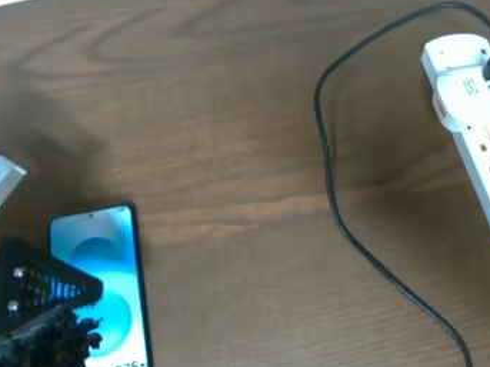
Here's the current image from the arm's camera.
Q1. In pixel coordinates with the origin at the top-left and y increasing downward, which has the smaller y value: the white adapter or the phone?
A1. the white adapter

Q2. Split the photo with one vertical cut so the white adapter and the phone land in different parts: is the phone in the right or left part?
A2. left

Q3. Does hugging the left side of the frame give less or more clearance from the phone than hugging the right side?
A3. less

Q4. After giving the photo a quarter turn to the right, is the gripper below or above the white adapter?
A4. above

